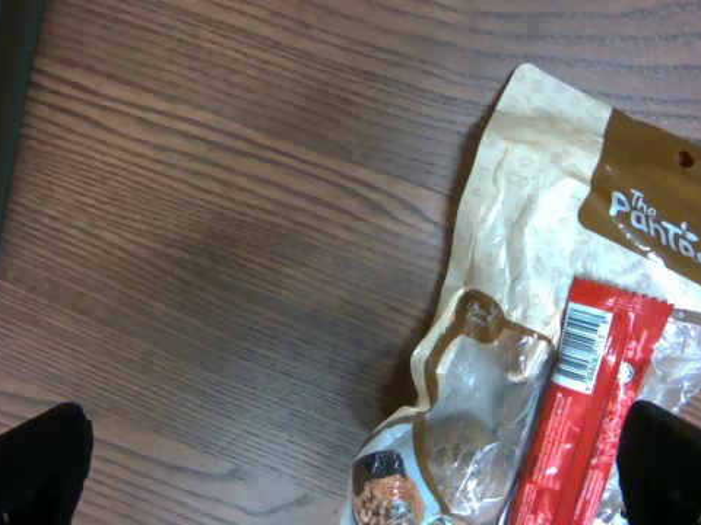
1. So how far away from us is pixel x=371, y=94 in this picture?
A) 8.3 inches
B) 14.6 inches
A
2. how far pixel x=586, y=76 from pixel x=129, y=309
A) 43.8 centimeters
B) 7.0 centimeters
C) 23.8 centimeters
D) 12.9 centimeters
C
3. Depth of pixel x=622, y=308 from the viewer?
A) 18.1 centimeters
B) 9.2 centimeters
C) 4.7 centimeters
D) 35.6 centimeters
A
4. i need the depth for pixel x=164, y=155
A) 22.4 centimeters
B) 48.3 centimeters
A
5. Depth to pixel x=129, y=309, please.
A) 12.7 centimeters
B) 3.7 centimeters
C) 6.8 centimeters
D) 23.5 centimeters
D
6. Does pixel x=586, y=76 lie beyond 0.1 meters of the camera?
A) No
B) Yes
B
